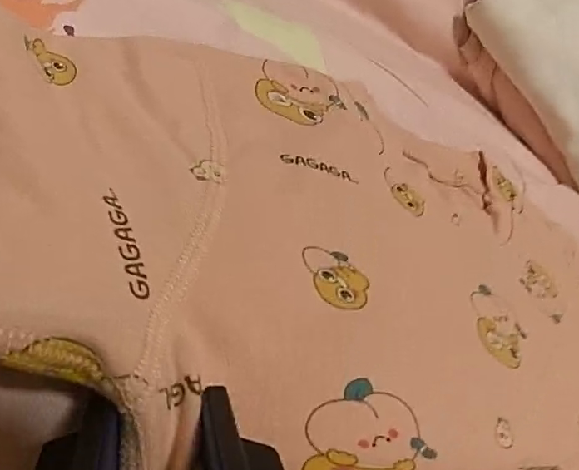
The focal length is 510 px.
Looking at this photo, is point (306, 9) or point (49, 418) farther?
point (306, 9)

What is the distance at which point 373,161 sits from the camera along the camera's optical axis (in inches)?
9.35

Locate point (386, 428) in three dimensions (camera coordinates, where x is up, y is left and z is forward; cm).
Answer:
(-5.6, -3.1, 14.2)

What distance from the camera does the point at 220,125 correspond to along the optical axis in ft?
0.622

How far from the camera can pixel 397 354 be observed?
0.165m

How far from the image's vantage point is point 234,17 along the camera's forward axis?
0.248 meters

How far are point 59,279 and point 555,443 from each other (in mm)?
210

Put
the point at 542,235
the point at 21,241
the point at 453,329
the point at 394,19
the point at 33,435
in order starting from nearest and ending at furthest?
the point at 33,435
the point at 21,241
the point at 453,329
the point at 542,235
the point at 394,19

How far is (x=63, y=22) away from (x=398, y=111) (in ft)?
0.645

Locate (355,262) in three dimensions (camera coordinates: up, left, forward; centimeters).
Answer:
(-0.9, -2.4, 18.3)

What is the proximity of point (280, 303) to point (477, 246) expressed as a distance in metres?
0.148

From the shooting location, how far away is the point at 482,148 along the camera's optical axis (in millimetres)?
356

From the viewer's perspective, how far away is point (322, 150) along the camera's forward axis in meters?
0.218

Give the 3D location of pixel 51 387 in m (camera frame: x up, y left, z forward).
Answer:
(-0.032, 0.048, 0.094)

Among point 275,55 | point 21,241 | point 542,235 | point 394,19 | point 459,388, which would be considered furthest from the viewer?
point 394,19

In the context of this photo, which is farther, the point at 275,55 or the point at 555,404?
the point at 275,55

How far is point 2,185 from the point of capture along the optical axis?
11.8cm

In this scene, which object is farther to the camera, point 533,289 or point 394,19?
point 394,19

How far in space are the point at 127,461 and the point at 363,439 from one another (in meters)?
0.070

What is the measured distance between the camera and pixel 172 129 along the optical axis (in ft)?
0.565

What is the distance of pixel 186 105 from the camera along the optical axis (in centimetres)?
18.6

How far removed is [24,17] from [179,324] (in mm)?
136

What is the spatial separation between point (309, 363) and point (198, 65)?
5.24 inches
